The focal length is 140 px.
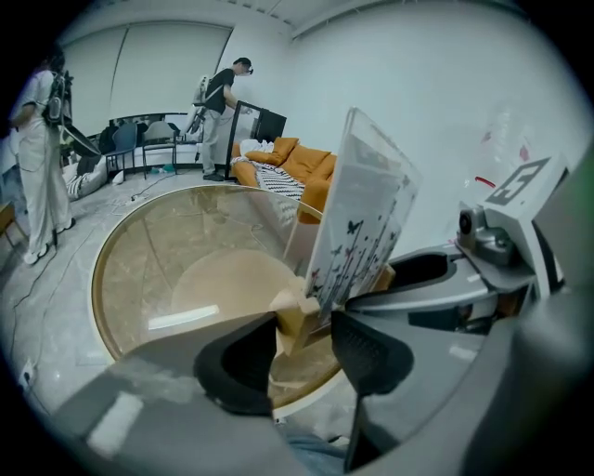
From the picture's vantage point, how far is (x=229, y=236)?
508 mm

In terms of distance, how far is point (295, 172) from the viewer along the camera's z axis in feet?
3.770

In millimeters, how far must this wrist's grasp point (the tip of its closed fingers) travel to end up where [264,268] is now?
447

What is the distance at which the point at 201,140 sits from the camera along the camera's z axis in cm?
173.3

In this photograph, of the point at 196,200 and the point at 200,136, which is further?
the point at 200,136

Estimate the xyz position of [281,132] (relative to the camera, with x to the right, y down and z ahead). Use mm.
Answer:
(-256, -1512, 1675)

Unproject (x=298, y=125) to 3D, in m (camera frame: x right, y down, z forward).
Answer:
(-0.019, -1.393, 1.416)

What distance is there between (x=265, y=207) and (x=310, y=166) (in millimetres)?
771

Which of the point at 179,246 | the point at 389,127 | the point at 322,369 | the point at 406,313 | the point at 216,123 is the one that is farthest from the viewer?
the point at 216,123

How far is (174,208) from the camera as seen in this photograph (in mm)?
326

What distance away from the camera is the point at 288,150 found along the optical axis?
1.400 meters

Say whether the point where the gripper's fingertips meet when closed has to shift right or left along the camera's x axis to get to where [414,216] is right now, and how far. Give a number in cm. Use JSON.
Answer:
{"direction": "right", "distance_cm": 70.2}

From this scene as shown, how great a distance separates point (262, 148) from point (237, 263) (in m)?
1.584

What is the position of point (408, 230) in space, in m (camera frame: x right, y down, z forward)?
(0.693, -0.064, 0.761)

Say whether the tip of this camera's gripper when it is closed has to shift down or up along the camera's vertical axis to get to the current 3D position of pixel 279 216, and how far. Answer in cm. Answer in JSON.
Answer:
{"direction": "up", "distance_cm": 14.8}

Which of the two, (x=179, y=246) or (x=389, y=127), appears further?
(x=389, y=127)

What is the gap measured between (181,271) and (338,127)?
147.6 centimetres

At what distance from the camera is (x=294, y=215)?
53.8cm

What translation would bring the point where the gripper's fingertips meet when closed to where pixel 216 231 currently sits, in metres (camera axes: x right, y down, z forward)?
(-0.313, -0.083, 0.360)

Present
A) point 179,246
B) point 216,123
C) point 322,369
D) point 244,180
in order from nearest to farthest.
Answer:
1. point 179,246
2. point 322,369
3. point 244,180
4. point 216,123

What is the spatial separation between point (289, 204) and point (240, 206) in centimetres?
18.1

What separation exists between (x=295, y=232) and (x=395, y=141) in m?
0.911

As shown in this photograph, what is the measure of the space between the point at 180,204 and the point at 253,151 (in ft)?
4.533

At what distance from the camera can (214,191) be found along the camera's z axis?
1.386ft

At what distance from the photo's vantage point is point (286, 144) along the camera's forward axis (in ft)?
4.657

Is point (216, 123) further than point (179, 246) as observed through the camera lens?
Yes

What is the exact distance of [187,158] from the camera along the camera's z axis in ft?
5.635
